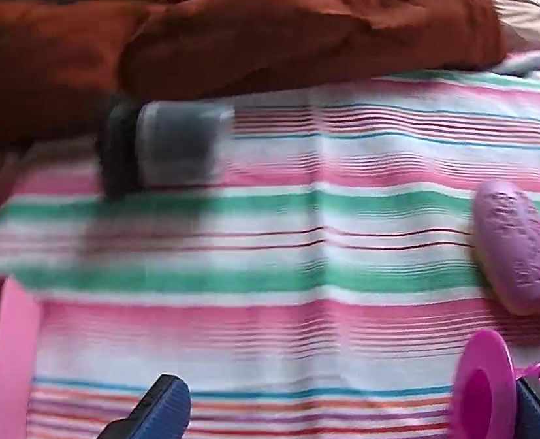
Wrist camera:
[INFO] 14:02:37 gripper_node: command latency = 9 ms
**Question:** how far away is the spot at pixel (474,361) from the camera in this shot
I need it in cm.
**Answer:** 11.6

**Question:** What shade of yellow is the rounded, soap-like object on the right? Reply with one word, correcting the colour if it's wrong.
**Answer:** Purple

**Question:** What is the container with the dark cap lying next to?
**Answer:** It is lying next to the reddish-brown fabric.

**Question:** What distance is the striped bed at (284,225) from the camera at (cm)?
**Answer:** 19.9

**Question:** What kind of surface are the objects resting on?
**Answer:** A multicoloured striped cloth

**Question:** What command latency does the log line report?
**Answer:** The log line reports a command latency of 9 ms.

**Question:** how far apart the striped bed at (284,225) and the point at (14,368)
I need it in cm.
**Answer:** 14.6

